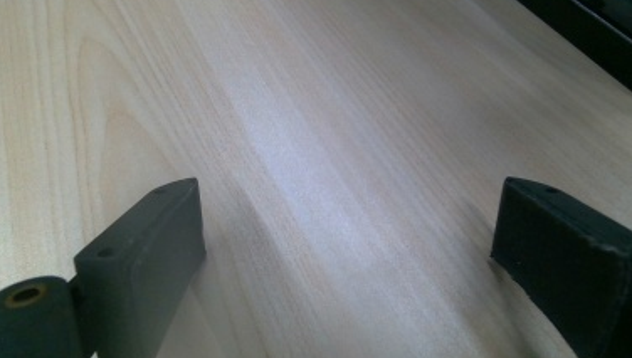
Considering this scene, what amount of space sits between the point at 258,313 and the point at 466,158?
0.08 metres

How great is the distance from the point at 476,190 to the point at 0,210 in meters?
0.14

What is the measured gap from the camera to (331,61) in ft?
0.45

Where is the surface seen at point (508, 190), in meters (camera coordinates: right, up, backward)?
(0.043, -0.003, -0.081)

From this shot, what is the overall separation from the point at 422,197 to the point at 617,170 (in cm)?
6.2

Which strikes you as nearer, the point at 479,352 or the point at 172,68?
the point at 479,352

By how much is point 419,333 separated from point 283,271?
38 millimetres

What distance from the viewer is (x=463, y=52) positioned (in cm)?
13.7

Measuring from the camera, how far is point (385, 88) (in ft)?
0.42

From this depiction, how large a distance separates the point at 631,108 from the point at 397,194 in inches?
3.48

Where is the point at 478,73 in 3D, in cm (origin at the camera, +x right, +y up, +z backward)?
(5.9, 3.8, -13.2)

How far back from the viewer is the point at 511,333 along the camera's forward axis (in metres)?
0.09

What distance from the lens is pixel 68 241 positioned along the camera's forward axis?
0.10 m

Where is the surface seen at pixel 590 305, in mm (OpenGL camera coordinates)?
(48, -22, -63)

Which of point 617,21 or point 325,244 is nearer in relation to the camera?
point 325,244

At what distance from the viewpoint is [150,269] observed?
0.07 meters

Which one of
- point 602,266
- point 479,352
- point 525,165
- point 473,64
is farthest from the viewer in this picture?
point 473,64

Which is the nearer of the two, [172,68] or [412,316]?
[412,316]

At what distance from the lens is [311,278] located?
0.10 meters

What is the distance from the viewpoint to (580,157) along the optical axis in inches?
4.51

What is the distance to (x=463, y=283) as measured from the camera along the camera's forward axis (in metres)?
0.10

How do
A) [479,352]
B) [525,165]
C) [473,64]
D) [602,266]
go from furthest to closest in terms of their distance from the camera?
[473,64] → [525,165] → [479,352] → [602,266]

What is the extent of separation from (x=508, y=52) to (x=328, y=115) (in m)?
0.07
